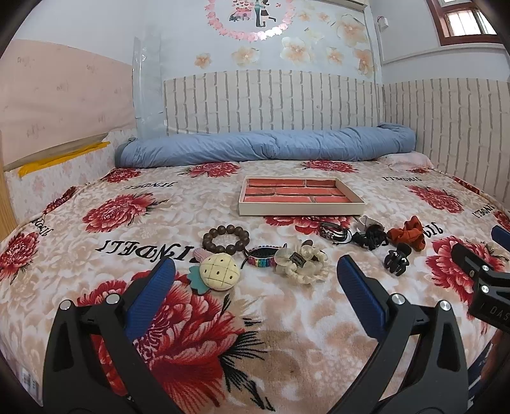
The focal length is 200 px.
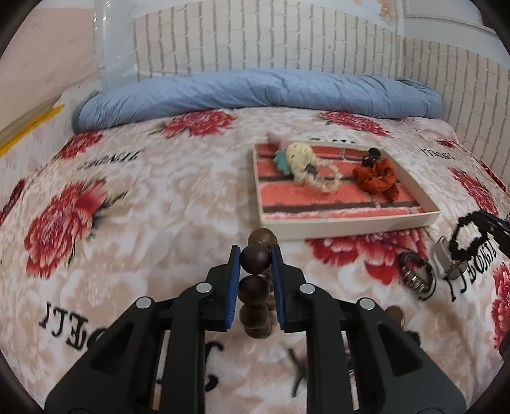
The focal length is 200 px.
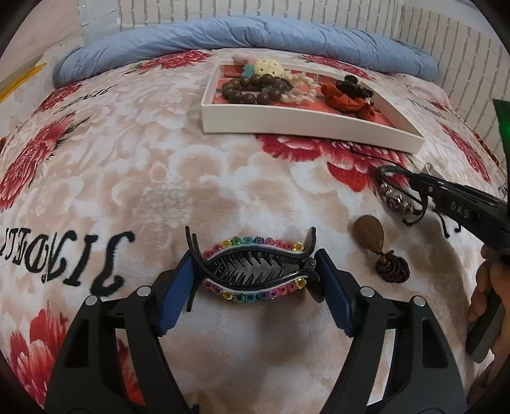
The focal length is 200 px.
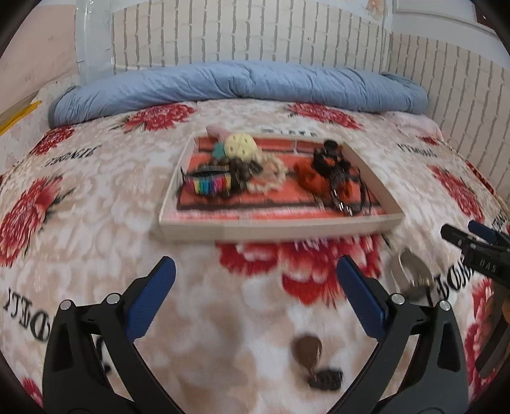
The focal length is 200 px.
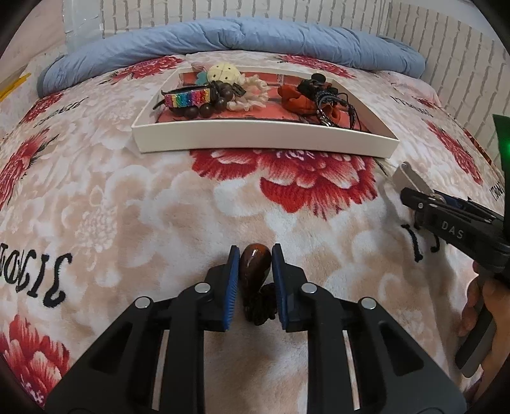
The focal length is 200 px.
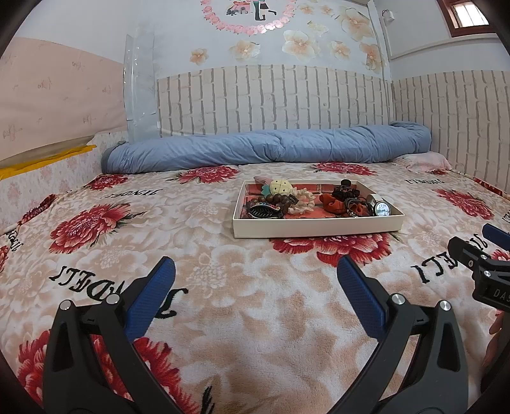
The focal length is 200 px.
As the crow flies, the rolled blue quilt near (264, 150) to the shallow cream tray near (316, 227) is 66.1 cm.
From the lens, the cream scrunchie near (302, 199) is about 42.9 cm away.
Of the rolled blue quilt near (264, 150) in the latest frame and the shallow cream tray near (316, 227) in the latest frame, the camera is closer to the shallow cream tray.
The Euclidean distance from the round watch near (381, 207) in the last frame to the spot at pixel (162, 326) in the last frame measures 42.3 cm.
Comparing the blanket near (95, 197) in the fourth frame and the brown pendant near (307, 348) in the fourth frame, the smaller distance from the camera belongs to the brown pendant.
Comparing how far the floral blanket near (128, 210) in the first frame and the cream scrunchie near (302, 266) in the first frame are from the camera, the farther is the floral blanket.
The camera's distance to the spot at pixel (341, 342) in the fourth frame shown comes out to 14.1 cm.
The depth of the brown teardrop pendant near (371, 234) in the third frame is 13.3 cm.
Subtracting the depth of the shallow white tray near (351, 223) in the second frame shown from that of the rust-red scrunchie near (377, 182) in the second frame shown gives 7.5 cm.
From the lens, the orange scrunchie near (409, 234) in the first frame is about 30.0 cm away.
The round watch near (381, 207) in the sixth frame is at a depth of 34.7 cm.
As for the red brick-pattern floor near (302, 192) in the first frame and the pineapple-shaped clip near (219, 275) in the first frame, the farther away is the red brick-pattern floor.
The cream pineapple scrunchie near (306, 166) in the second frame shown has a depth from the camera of 32.2 cm.
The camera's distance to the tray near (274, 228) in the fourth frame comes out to 20.7 cm.
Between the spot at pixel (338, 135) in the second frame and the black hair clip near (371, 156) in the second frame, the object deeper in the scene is the spot at pixel (338, 135) in the second frame.
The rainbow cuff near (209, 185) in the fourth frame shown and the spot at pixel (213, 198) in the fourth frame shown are 3.1 cm apart.
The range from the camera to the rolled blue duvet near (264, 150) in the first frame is 105.5 cm.
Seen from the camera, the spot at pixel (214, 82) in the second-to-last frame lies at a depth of 25.1 cm.
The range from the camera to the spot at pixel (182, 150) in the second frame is 43.7 cm.
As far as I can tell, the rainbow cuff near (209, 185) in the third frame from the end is 24.3 cm from the camera.
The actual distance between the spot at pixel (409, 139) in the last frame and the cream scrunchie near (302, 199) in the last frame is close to 93.6 cm.
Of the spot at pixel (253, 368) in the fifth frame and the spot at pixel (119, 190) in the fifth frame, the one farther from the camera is the spot at pixel (119, 190) in the fifth frame.
